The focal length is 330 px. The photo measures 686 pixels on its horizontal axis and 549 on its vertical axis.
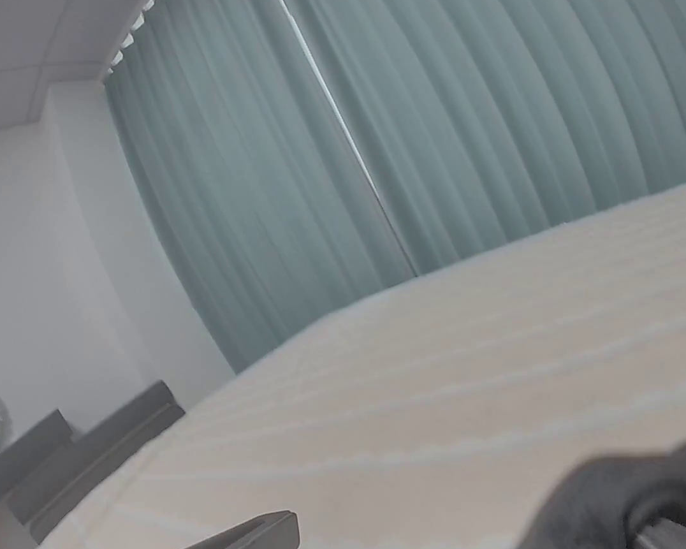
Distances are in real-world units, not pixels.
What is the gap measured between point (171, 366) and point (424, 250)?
1.780 meters

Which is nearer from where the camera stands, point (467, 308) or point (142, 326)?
point (467, 308)

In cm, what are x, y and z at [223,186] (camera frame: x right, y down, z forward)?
(-68.4, -50.3, 192.5)

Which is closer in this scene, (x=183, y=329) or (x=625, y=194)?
(x=625, y=194)

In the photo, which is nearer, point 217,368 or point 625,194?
point 625,194

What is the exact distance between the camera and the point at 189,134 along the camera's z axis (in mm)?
1949

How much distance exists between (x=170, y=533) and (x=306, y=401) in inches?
9.00

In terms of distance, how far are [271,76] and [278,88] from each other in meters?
0.082

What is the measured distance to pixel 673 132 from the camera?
786 millimetres

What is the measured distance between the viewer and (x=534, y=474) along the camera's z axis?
0.389ft

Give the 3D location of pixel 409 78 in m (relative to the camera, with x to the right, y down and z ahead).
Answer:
(0.224, -0.802, 1.268)

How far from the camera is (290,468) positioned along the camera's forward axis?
26.6 centimetres

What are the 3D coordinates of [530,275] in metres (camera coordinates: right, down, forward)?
(0.283, -0.007, 0.456)

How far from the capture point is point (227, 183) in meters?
1.905

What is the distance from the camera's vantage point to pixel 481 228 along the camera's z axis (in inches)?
49.42

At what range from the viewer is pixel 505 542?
3.67 inches

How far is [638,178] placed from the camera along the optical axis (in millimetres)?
890

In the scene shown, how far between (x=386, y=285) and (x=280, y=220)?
661 mm

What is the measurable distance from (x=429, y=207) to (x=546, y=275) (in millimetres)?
983

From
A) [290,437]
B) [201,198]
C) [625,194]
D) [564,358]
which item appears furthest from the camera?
[201,198]

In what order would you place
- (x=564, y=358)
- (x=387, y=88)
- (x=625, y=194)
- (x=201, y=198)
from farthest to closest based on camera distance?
(x=201, y=198)
(x=387, y=88)
(x=625, y=194)
(x=564, y=358)

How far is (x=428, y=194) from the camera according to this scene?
134.4cm

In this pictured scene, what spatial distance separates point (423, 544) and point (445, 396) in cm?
14.0
